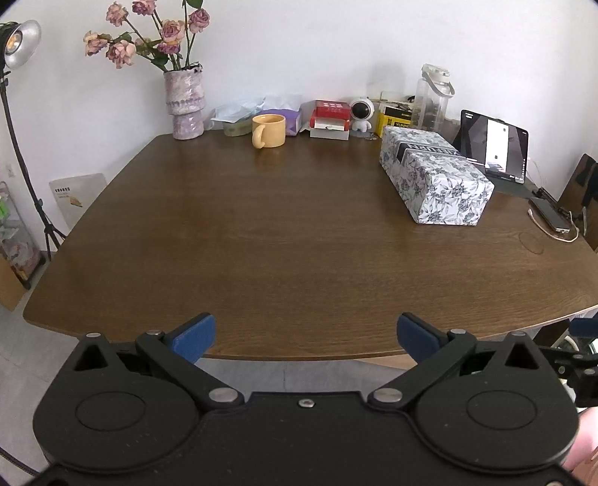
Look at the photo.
**Question:** How far back from the lens is the point at (434,251)? Report lengths in centimeters. Roughly is fine. Digits only.
**Answer:** 45

**Question:** How far back from the lens is the point at (231,357)? Report lengths in centimeters. Roughly is fine. Digits only.
**Answer:** 31

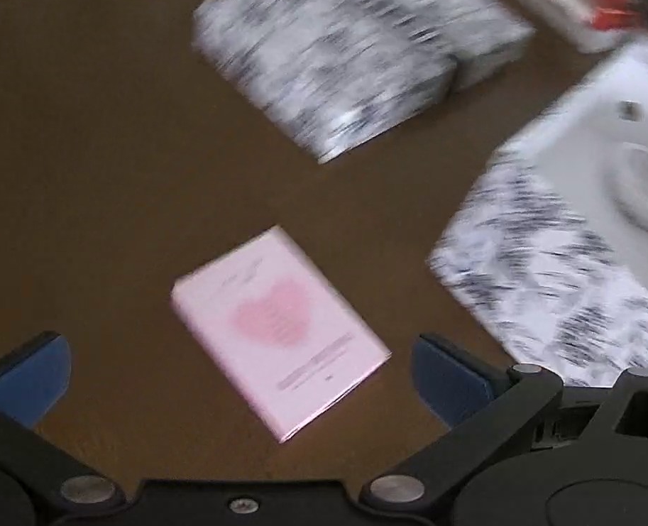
**Question:** How far back from the lens is the point at (501,21)? Report lengths in centimeters. Roughly is fine. Digits only.
**Answer:** 44

**Question:** How far back from the lens is the point at (168,204)? Report lengths in centimeters. Roughly is fine. Digits only.
**Answer:** 30

